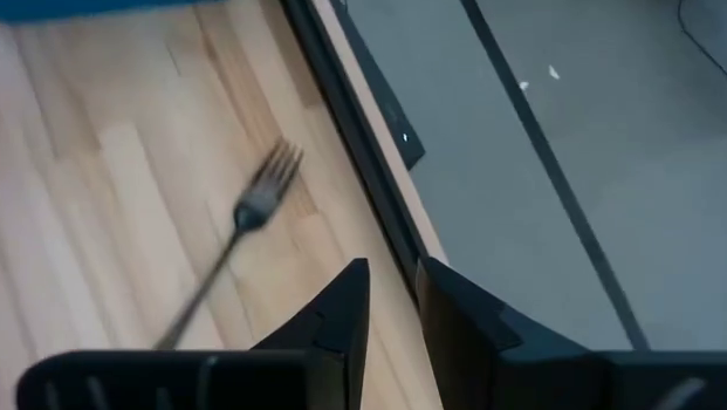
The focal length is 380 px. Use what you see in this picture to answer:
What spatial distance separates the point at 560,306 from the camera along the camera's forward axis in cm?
129.2

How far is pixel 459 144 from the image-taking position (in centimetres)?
131.3

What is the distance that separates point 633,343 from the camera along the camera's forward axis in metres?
1.350

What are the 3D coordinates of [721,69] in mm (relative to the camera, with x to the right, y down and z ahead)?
(1744, -658, 1839)

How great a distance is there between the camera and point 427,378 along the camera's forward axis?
0.275 m

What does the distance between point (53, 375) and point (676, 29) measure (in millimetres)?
2485

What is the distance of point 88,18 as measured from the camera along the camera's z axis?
26.1cm

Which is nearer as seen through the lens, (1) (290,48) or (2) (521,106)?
(1) (290,48)

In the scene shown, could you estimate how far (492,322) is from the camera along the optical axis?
68 mm

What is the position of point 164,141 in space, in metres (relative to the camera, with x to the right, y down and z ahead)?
(-0.137, -0.044, 0.258)

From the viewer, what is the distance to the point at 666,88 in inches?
66.75

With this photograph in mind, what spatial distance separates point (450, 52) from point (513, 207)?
61.1 cm

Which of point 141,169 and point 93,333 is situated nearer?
point 93,333

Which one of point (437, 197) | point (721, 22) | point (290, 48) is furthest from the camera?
point (721, 22)

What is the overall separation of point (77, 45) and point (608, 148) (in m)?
1.732

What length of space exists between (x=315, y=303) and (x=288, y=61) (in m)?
0.263

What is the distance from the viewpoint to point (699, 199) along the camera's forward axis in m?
1.608

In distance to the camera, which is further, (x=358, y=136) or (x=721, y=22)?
(x=721, y=22)

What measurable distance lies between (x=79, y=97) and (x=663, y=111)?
2.090 m

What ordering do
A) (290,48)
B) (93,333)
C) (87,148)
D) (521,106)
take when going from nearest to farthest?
(93,333), (87,148), (290,48), (521,106)

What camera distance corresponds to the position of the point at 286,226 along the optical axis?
10.59 inches

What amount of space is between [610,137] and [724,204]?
2.113 ft

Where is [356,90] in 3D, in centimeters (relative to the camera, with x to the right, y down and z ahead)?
(-0.5, -8.7, 28.9)
